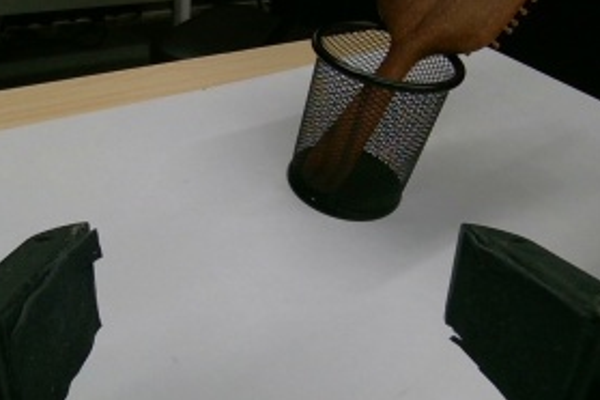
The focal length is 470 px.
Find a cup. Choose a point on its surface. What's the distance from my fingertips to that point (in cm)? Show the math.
Where the fingertips would meet: at (284, 258), depth ≈ 11.2 cm
Cup: at (370, 115), depth ≈ 26.0 cm
Ahead = object depth - fingertip depth = 26.0 - 11.2 = 14.8 cm
Right of the fingertips ≈ 6.1 cm
Down from the fingertips ≈ -7.7 cm
Straight-line distance = √(ahead² + right² + down²) = √(14.8² + 6.1² + (-7.7)²) = 17.8 cm
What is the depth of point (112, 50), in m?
1.831
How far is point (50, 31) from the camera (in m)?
1.876
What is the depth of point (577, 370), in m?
0.072
